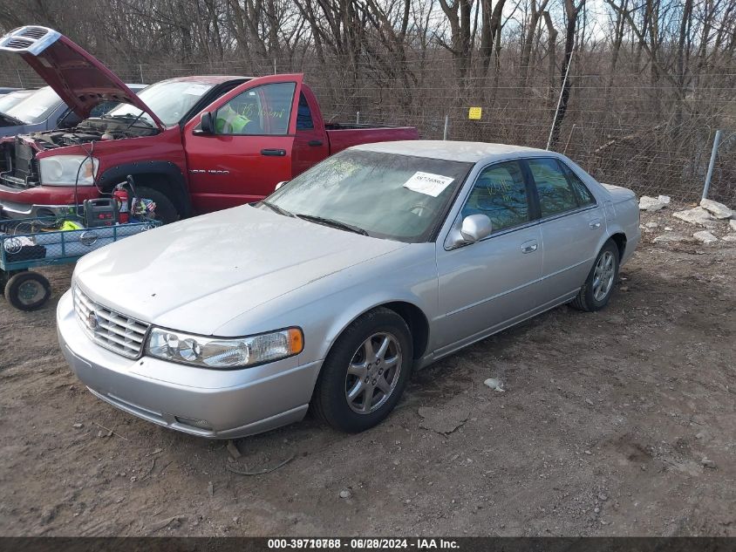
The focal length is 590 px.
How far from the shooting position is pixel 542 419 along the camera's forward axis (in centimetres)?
361

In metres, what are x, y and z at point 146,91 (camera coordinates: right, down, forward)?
(-2.78, -2.33, 7.49)

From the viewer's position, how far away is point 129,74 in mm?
21900

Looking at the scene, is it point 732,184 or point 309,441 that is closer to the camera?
point 309,441

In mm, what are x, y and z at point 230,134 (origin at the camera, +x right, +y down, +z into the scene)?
(-1525, -1569, 6604)

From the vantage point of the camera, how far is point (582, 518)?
2.81m

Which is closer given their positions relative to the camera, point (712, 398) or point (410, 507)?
point (410, 507)

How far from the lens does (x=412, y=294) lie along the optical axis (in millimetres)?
3447

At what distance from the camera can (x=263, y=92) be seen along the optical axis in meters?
6.77

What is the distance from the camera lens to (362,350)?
10.8 feet

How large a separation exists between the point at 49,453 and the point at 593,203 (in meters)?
4.36

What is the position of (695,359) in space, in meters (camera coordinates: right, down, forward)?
(2.49, 0.64, 4.52)

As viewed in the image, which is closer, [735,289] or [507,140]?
[735,289]

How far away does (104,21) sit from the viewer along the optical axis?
2416 cm

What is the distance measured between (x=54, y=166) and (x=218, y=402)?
3952 millimetres

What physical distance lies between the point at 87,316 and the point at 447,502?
212cm

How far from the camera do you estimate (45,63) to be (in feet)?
19.2

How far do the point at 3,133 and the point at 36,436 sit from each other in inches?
257

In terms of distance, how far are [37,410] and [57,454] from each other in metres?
0.53

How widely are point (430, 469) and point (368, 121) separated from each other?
12.1m

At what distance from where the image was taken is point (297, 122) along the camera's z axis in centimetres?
684

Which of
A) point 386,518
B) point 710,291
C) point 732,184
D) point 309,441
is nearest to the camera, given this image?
point 386,518

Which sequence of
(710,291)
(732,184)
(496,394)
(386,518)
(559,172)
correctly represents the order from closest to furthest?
1. (386,518)
2. (496,394)
3. (559,172)
4. (710,291)
5. (732,184)
